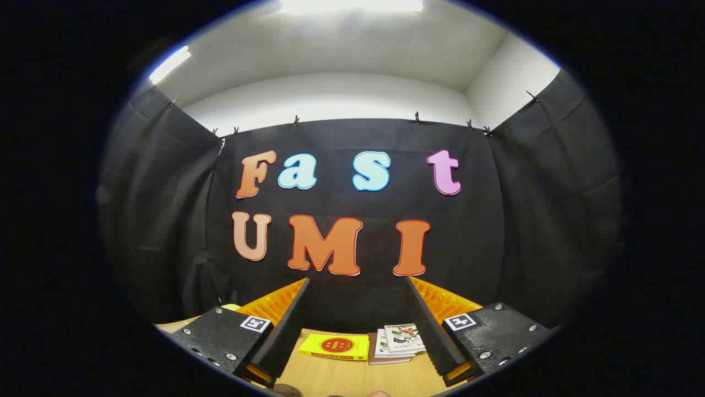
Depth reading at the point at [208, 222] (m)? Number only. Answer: 0.924
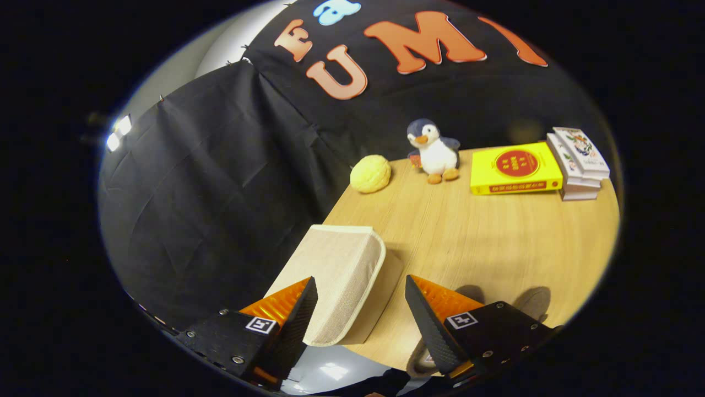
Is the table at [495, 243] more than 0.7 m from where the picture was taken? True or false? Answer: false
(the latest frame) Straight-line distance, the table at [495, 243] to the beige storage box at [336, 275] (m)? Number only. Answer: 0.341
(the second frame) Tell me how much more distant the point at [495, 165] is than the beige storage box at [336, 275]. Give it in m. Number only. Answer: 0.116
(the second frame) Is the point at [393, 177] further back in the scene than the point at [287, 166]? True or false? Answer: false
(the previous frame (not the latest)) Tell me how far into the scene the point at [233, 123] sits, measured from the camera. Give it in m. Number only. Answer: 1.542
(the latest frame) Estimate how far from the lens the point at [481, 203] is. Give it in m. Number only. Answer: 0.399
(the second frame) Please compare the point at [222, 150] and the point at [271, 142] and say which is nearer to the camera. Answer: point at [222, 150]
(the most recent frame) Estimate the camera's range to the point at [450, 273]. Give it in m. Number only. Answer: 0.328
